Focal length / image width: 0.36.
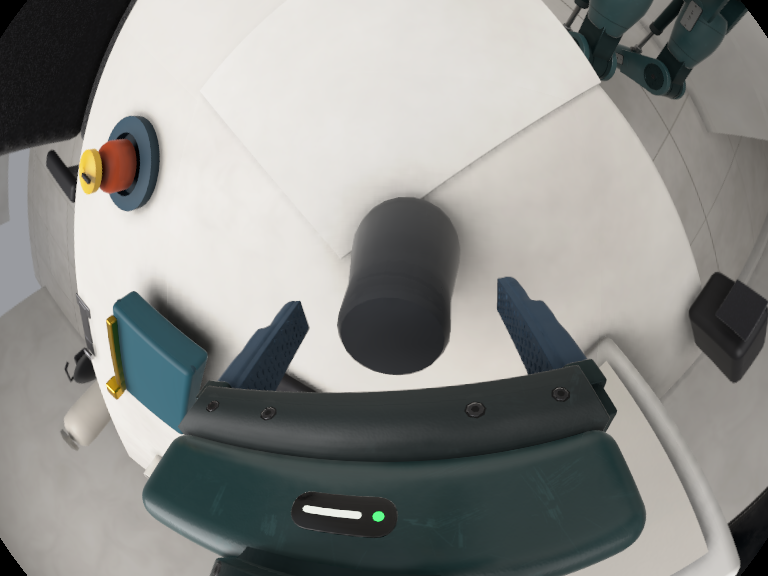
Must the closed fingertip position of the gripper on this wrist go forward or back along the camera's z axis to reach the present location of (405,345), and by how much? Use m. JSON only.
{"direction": "back", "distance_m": 0.023}

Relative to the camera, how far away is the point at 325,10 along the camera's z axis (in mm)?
139

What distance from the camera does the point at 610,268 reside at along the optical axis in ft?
0.696

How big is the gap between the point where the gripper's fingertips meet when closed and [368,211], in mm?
95

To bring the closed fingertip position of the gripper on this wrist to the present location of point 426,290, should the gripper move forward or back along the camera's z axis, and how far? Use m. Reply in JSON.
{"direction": "back", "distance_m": 0.030}

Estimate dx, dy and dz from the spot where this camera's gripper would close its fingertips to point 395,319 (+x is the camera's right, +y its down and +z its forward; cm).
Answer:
(-0.2, 0.4, -3.1)

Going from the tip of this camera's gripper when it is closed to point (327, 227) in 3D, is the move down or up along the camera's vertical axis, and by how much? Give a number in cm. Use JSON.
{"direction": "up", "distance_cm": 6.0}

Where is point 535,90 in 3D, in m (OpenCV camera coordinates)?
(0.119, -0.155, 0.155)

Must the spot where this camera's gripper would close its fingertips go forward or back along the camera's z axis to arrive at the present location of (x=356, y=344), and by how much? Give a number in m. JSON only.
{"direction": "back", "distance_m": 0.019}

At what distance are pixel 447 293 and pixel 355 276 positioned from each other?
0.158ft

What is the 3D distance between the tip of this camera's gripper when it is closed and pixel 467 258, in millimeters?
103

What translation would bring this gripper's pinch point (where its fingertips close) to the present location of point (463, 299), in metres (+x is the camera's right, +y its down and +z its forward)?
(0.064, 0.001, 0.090)

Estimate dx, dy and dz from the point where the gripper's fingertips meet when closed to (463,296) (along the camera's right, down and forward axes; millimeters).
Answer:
(64, -2, 89)

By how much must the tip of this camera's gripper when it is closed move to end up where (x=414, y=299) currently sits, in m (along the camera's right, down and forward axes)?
(0.005, -0.005, -0.036)

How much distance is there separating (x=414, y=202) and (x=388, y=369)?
11.4 cm

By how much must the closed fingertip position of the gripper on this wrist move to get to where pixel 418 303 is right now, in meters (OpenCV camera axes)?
(0.007, -0.003, -0.036)

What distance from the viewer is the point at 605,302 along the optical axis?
228 mm

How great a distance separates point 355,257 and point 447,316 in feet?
0.229

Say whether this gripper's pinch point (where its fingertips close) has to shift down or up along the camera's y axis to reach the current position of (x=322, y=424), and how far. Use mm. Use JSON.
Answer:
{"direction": "down", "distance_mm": 22}

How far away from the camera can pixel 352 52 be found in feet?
0.515
